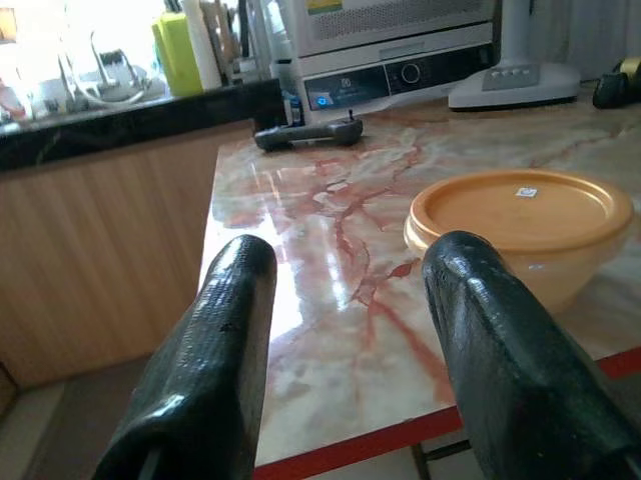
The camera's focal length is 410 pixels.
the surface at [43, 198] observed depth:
45 in
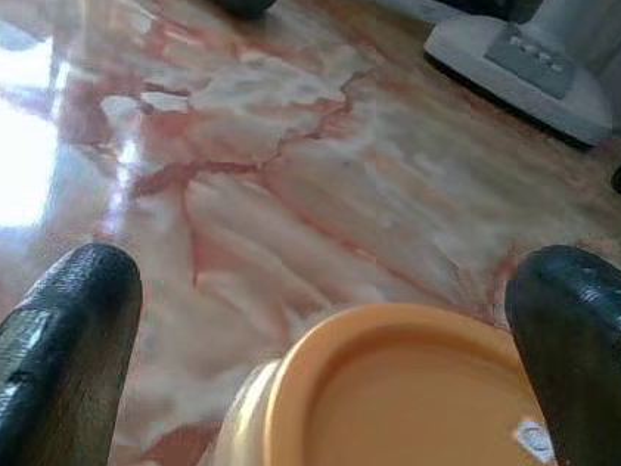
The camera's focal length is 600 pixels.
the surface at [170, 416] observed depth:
7 in
